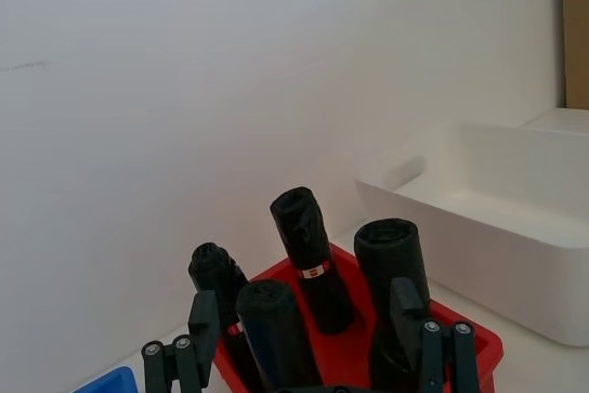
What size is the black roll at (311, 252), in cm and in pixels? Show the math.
Actual size: about 16.0 cm
Endpoints: (288, 190), (341, 331)
Apparent size = sqrt((341 - 288)^2 + (331 - 190)^2) = 151 px
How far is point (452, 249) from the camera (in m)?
0.42
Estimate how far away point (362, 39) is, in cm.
59.8
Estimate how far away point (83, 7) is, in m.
0.43
